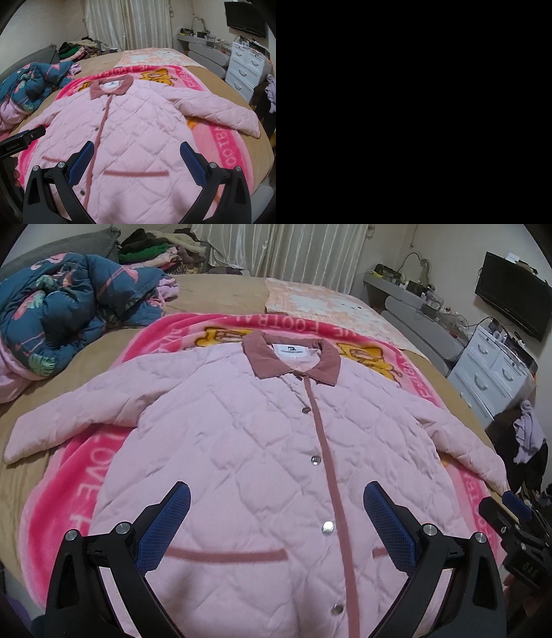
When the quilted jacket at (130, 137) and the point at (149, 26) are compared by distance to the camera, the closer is the quilted jacket at (130, 137).
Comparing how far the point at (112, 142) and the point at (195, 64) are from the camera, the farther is the point at (195, 64).
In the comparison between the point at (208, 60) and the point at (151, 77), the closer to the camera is the point at (151, 77).
